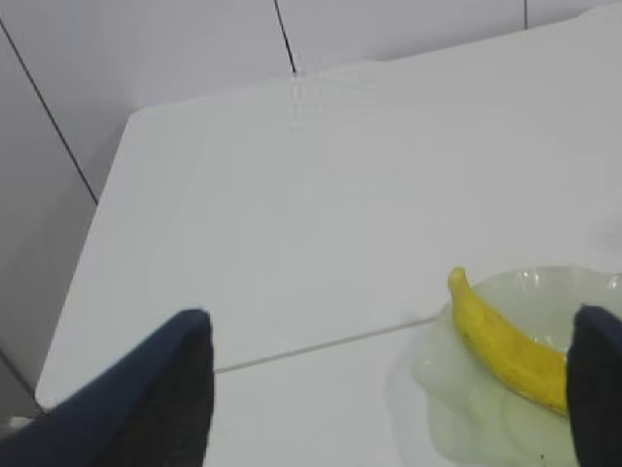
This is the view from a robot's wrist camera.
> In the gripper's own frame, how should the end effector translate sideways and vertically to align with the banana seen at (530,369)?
right 11.6 cm, down 24.9 cm
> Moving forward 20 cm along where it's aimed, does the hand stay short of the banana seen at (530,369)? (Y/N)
Y
